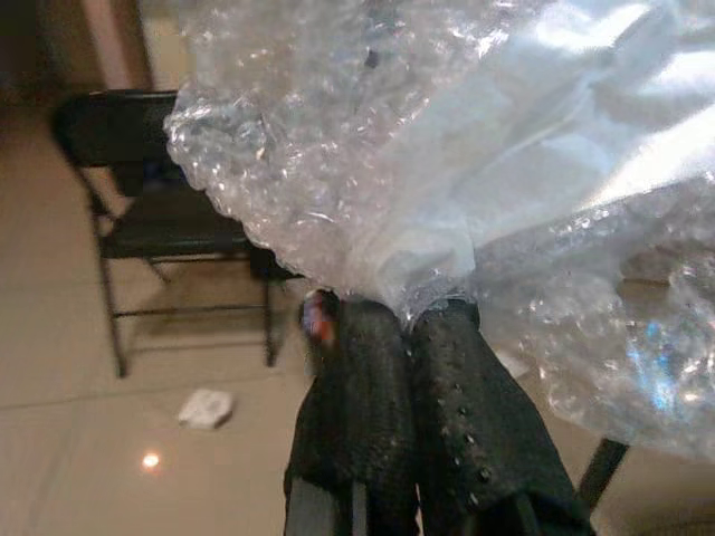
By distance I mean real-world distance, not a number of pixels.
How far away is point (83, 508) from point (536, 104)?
41.54 inches

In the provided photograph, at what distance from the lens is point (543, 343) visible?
104mm

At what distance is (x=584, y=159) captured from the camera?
0.092 metres

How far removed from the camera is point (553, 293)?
0.102 metres

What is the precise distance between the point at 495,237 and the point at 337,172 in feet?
0.120

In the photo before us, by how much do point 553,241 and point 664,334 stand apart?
0.114 ft

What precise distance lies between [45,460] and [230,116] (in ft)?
3.590

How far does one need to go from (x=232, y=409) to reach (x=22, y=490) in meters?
0.404

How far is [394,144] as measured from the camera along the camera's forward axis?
94mm

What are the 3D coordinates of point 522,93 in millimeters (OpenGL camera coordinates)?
(31, 33, -87)

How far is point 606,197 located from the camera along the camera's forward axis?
3.68 inches

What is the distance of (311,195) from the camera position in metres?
0.103

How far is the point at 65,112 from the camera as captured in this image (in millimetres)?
837

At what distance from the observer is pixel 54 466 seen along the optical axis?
0.906 m

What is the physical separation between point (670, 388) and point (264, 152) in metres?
0.106

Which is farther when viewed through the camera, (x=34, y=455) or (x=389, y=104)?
(x=34, y=455)

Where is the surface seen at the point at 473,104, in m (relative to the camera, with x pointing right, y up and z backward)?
(0.022, 0.032, -0.088)

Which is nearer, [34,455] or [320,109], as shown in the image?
[320,109]

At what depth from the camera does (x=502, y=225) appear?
92 millimetres

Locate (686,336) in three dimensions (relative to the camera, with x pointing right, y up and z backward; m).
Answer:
(0.072, -0.015, -0.101)
